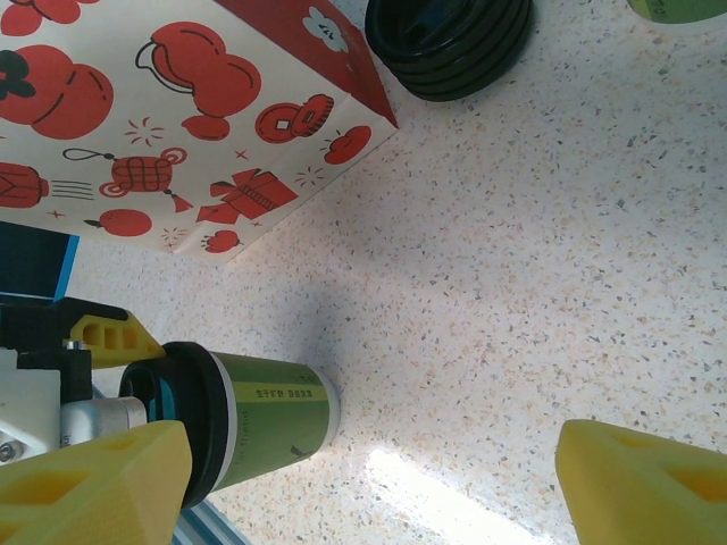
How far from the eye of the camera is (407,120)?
312mm

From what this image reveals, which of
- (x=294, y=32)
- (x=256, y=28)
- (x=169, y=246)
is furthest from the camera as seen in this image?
(x=169, y=246)

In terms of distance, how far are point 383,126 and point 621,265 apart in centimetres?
17.6

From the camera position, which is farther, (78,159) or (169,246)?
(169,246)

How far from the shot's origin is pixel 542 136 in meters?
0.249

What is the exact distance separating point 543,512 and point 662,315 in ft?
0.364

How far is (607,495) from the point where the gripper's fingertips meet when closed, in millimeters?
44

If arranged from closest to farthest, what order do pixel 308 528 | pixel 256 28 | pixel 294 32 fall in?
pixel 256 28
pixel 294 32
pixel 308 528

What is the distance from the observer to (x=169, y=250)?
0.374m

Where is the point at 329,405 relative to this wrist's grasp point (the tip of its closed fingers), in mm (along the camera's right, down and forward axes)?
(-25, 51, 201)

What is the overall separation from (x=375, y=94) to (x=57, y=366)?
247mm

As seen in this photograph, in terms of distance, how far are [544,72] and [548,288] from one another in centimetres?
12.7

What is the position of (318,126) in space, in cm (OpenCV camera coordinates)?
(-3.0, -9.8, 29.0)

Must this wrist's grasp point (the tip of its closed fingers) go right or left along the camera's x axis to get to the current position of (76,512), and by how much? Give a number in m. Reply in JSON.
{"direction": "left", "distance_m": 0.040}

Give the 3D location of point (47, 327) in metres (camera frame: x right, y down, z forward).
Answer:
(-0.134, 0.021, 0.185)

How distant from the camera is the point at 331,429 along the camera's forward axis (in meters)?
0.297

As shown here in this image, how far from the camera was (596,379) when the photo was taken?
212 millimetres

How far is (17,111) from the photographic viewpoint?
22.0 cm

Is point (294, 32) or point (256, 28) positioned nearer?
point (256, 28)

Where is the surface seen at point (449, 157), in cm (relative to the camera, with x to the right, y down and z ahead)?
(5.4, -7.7, 28.6)

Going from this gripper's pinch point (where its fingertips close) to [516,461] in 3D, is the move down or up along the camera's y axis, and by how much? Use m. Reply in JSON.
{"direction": "down", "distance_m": 0.061}

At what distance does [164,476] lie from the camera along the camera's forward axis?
84 millimetres

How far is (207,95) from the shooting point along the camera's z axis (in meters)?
0.244

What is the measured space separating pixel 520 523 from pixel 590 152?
19.4cm

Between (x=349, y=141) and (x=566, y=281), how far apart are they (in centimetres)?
17.1

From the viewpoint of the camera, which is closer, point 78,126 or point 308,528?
point 78,126

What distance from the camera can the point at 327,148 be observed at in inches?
12.28
